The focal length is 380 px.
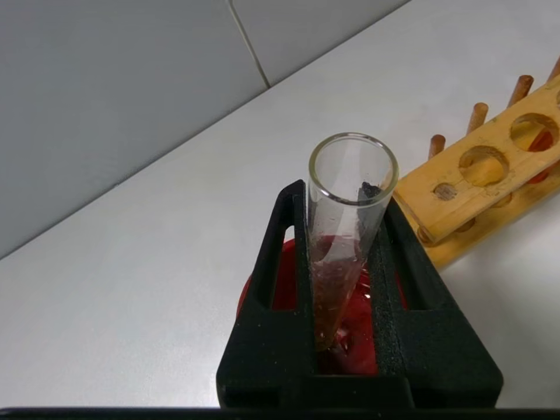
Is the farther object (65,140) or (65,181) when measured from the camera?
(65,181)

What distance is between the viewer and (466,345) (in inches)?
2.74

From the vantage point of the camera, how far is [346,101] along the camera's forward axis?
313 mm

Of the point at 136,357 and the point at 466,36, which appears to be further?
the point at 466,36

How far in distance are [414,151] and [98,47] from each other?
0.230m

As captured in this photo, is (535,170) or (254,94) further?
(254,94)

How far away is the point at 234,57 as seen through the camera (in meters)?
0.303

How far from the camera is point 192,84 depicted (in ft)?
1.003

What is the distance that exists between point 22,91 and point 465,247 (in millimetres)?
303

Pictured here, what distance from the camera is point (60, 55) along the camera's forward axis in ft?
0.802

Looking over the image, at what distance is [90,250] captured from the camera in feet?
1.090

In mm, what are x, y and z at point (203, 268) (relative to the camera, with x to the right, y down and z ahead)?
(-58, 45, 293)

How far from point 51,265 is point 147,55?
7.98 inches

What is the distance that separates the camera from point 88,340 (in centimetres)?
29.9

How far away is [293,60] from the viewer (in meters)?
0.333

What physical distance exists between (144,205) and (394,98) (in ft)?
0.754

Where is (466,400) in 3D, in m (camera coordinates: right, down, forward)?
(0.032, 0.033, 0.063)
